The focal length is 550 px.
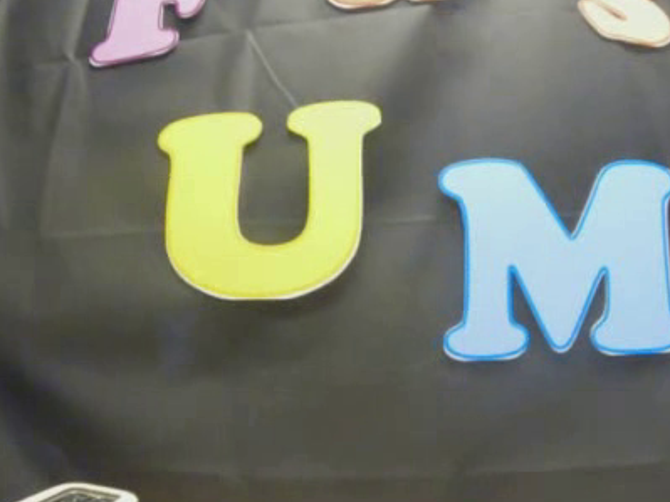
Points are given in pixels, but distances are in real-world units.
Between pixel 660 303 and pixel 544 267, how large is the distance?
0.195 meters

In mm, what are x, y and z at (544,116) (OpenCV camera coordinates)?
(330, -246, 780)

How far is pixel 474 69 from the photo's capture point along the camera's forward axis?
2.674 feet

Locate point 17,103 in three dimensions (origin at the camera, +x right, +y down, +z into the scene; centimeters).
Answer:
(-65.3, -37.1, 94.8)

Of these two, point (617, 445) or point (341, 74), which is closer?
point (617, 445)

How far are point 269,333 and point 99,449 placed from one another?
0.379 metres

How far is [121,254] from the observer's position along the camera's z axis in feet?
2.732

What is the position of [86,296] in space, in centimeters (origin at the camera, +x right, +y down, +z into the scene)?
(-41.5, 7.9, 82.7)

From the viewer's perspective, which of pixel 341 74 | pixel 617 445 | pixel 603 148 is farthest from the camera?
pixel 341 74

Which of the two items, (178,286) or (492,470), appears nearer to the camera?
(492,470)

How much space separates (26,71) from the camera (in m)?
0.968

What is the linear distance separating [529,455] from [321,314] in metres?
0.390

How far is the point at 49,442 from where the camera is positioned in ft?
2.612

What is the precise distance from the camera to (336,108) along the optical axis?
834mm

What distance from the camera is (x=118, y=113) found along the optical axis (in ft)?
2.944

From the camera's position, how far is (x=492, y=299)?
29.26 inches

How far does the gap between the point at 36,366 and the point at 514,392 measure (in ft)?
2.594

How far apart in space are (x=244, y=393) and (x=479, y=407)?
0.350 m

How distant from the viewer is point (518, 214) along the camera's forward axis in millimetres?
756

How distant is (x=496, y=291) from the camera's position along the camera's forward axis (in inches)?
29.31

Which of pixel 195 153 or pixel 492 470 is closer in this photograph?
pixel 492 470

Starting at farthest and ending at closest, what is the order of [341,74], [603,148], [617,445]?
[341,74] → [603,148] → [617,445]

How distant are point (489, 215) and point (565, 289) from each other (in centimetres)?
16.4
